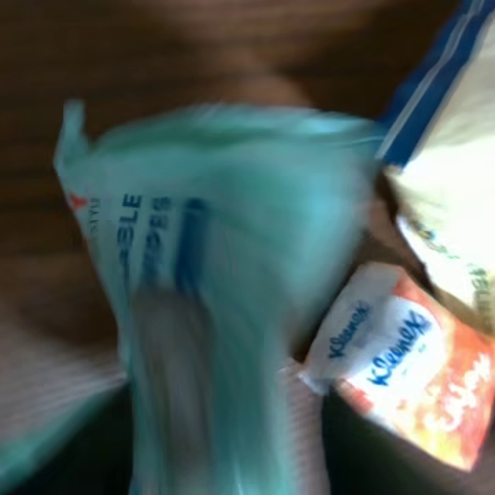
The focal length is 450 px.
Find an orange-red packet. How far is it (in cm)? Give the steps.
Position in the image: (410, 365)
Edge pixels: (330, 312), (492, 405)
Size in the image = √((492 - 330)² + (405 - 312)²) = 187 px
Actual size ≈ 6.4 cm
Distance = focal length · actual size / size in the image = 450 · 6.4 / 187 = 15.4 cm
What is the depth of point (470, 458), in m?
0.155
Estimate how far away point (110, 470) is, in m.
0.082
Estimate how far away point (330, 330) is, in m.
0.155
